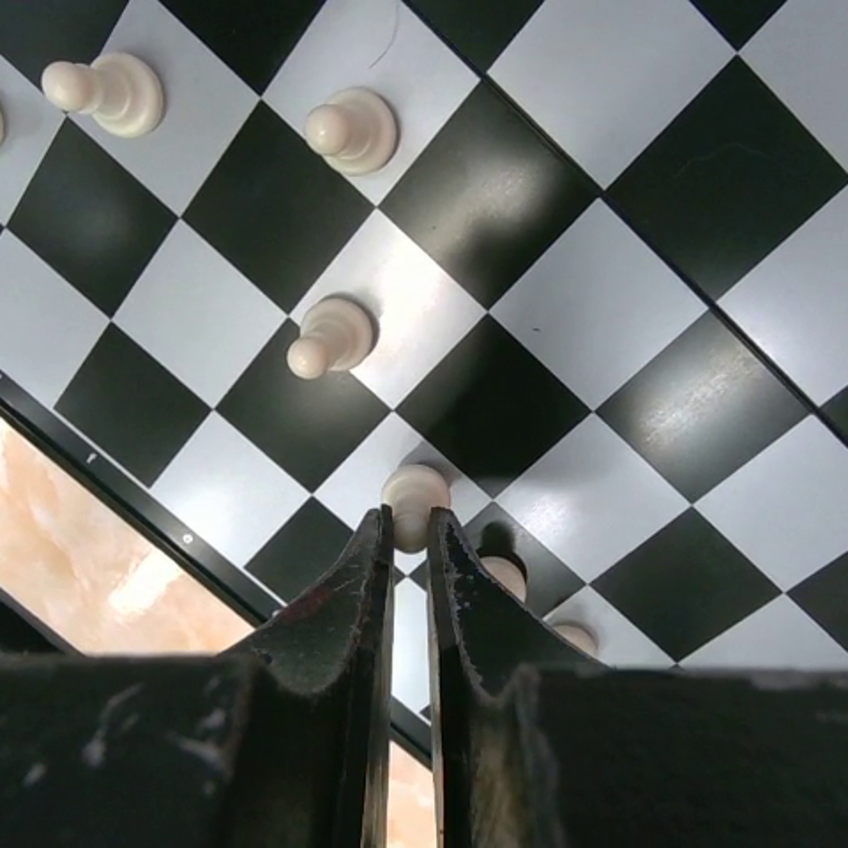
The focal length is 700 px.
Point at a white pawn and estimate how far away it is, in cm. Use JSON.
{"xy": [117, 89], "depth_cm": 13.4}
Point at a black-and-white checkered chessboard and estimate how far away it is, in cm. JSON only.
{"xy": [670, 251], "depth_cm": 13.6}
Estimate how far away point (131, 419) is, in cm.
17.3
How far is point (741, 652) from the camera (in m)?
0.17
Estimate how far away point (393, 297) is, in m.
0.15
